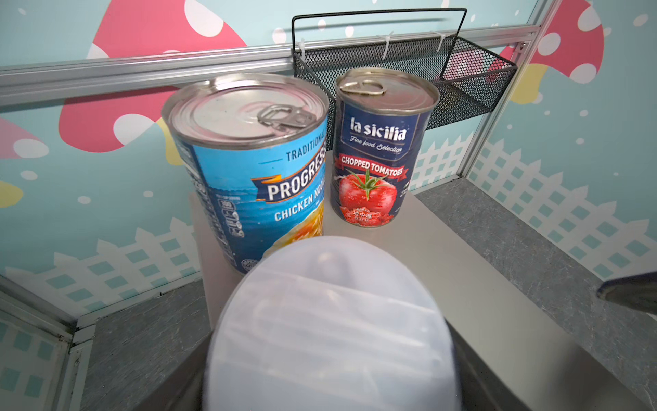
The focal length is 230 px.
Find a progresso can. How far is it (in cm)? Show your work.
Location: (247, 123)
Opposite edges: (195, 188), (326, 131)
Span in pixels = √((326 − 195)² + (188 − 131)²) = 143 px
Physical span ≈ 7.4 cm
Depth = focal length × physical span / span in pixels = 230 × 7.4 / 143 = 11.9 cm
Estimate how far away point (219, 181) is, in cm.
11.1
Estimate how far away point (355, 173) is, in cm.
18.1
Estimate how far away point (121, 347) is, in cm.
44.4
